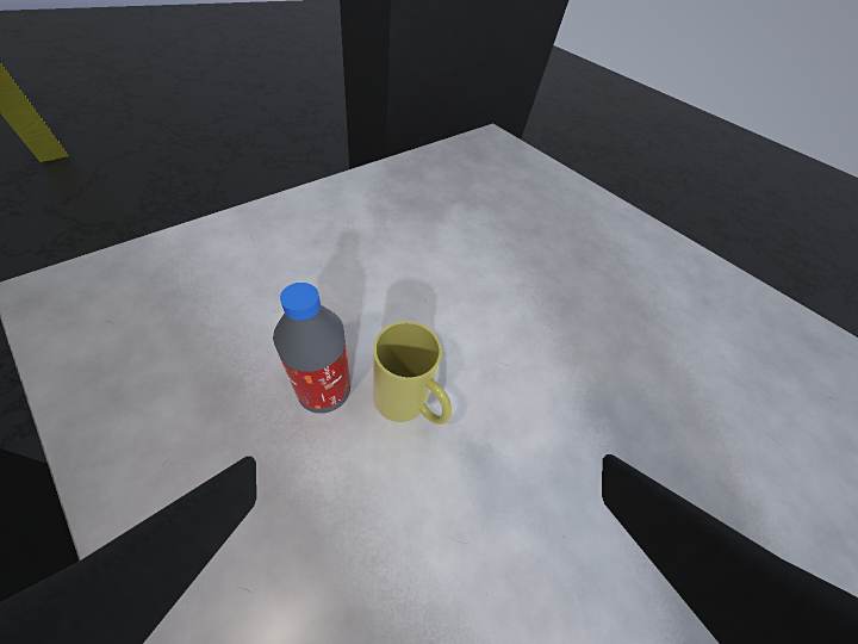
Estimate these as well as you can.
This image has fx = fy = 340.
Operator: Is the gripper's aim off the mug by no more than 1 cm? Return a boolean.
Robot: False
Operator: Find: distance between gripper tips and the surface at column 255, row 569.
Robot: ~32.0 cm
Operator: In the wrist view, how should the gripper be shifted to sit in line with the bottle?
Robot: Left: 10.2 cm, up: 1.1 cm
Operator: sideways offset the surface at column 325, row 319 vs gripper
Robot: Left: 9.1 cm
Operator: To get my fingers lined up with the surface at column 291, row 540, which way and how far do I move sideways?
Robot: Left: 13.1 cm
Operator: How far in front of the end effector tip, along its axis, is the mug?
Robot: ~31.8 cm
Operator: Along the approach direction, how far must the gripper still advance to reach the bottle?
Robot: ~20.3 cm
